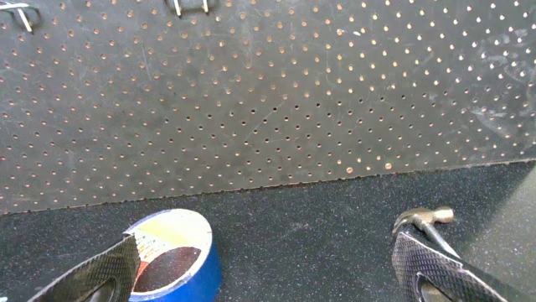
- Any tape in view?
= Yes
